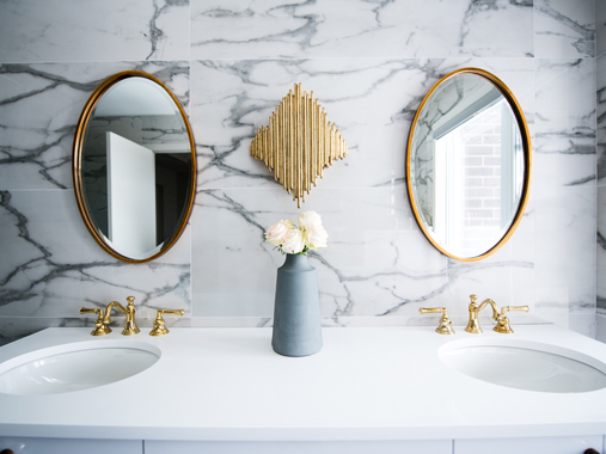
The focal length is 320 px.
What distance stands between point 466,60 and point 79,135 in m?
1.46

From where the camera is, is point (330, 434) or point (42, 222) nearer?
point (330, 434)

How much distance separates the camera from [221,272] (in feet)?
3.93

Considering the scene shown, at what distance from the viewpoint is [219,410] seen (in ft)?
2.27

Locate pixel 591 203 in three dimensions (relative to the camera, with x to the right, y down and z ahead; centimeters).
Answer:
(107, -9, 121)

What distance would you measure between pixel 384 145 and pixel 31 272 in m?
1.41

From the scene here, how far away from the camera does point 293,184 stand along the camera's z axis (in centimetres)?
116

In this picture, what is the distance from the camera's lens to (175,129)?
118 centimetres

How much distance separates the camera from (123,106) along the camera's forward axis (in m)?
1.18

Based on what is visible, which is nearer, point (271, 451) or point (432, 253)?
point (271, 451)

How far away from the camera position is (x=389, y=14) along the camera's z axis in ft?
3.86

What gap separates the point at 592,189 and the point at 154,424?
5.19 ft

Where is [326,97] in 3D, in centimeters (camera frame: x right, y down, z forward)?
(9, -48, 119)

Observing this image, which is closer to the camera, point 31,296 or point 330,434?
point 330,434

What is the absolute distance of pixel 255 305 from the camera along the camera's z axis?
1.20 meters

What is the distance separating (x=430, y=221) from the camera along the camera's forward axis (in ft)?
3.89

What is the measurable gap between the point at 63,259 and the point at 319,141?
1056mm

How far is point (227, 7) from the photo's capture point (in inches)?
46.3

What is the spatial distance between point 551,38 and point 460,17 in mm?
349

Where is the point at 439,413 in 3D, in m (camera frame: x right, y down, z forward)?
(0.29, 0.40, 0.68)

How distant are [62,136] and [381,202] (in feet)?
4.00
